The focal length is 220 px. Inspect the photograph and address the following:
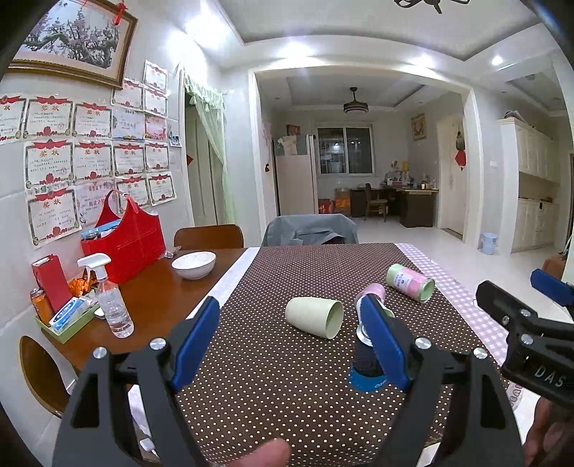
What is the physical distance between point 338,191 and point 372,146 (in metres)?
1.319

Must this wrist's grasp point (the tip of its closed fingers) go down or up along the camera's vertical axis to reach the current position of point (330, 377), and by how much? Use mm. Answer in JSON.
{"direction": "down", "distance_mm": 202}

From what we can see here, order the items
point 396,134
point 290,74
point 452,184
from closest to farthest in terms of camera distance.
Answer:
point 290,74, point 452,184, point 396,134

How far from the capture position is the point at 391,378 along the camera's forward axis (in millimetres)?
71

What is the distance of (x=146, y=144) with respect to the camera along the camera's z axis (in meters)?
1.039

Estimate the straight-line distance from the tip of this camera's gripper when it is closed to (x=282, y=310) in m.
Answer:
0.434

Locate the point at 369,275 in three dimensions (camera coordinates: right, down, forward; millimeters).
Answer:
(262, 114, 680)

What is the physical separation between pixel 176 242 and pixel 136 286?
0.488m

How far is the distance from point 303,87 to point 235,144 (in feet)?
6.576

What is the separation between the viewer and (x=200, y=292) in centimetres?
64.4

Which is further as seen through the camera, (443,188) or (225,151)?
(443,188)

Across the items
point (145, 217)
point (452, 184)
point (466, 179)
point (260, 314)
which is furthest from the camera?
point (452, 184)

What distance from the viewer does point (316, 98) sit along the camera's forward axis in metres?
3.810

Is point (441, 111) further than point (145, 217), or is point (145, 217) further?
point (441, 111)

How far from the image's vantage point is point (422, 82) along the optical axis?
212.7cm

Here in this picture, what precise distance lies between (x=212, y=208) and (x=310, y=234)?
166.1 centimetres

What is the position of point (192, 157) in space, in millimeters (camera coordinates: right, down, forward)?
(-1082, -926, 2211)

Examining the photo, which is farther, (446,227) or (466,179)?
(446,227)

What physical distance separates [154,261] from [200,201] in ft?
5.312

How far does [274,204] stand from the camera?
142.52 inches

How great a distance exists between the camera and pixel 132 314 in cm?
51.2

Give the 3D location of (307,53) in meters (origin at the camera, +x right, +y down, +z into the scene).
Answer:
(0.229, -2.264, 1.977)

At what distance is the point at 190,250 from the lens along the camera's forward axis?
3.455ft

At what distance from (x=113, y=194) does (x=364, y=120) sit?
4901 millimetres

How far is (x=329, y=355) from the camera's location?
0.380m

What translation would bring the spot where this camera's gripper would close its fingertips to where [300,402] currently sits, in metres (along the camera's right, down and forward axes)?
(0.019, 0.221, 0.151)

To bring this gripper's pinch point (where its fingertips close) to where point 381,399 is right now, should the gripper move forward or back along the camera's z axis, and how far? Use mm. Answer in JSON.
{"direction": "forward", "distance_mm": 136}
